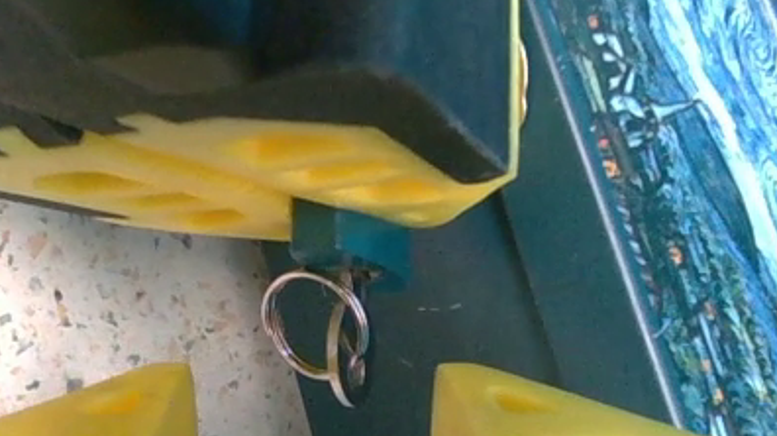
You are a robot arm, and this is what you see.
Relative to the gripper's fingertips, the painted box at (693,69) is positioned 71 millimetres right, 17 millimetres up and 64 millimetres forward.
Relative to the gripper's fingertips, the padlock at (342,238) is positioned 3 millimetres right, 18 millimetres up and 8 millimetres forward.
